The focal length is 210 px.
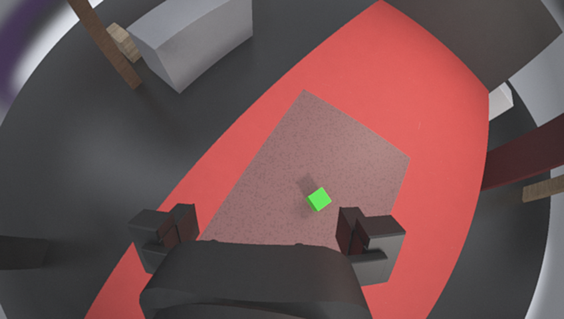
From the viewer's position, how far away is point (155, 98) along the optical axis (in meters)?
1.353

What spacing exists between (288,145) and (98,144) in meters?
1.658

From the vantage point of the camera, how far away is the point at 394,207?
45.1 cm

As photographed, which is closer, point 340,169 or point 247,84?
point 340,169

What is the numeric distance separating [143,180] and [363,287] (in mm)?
1370

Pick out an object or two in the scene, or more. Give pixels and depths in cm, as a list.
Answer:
- cube (318,199): 40.9 cm

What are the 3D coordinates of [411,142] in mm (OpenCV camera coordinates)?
(366, -48, 508)

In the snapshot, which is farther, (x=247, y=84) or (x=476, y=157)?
(x=247, y=84)

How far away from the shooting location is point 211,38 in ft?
4.090

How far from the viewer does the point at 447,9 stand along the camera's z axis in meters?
0.549

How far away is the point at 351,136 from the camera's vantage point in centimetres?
49.5

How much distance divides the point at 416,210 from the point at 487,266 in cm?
205.8

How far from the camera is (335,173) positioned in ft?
1.523

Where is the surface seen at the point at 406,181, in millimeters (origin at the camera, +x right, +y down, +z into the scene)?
(325, 58, 473)

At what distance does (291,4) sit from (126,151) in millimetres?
2113

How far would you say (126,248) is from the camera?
102.4cm

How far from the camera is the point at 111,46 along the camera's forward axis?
3.034 feet

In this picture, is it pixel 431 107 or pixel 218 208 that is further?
pixel 431 107
